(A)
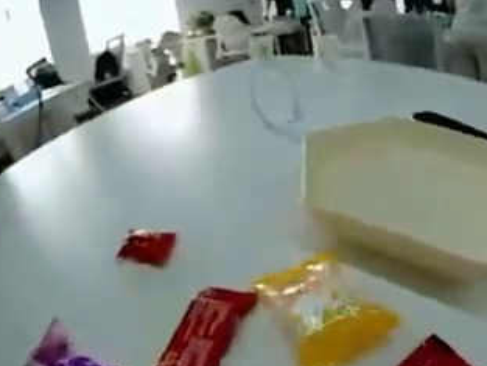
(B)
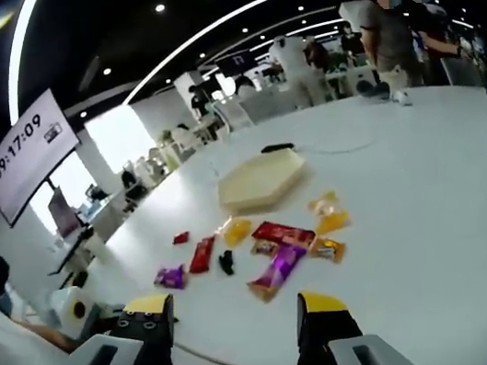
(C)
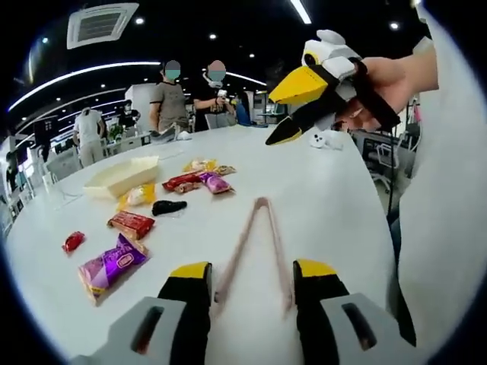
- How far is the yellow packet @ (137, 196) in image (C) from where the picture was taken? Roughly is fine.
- 20 centimetres
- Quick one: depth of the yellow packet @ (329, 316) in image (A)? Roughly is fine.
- 14 centimetres
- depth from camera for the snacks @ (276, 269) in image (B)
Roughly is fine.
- 21 centimetres
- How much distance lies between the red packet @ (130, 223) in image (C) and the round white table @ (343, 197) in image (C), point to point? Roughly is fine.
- 29 centimetres
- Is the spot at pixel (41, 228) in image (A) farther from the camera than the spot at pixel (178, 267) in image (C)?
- Yes
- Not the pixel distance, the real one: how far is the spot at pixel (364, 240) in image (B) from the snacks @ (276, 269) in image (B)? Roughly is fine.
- 12 centimetres
